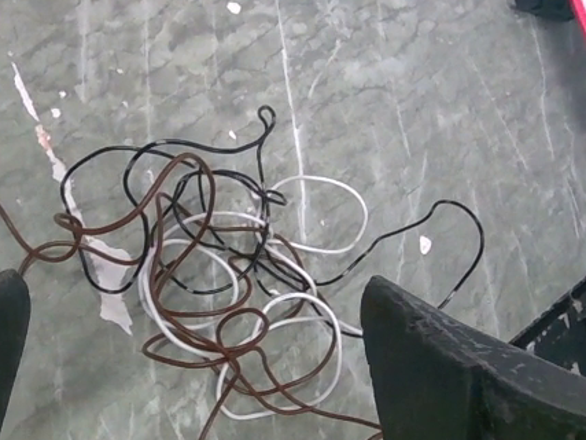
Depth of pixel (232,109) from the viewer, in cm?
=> The camera is 27.8 cm from pixel (232,109).
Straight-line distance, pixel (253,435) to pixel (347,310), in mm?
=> That's roughly 77 mm.
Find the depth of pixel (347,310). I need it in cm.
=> 29.1 cm, roughly.
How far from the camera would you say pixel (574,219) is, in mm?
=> It's 423 mm away.
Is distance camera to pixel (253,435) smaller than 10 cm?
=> nope
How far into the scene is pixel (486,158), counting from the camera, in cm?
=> It's about 38.2 cm away.
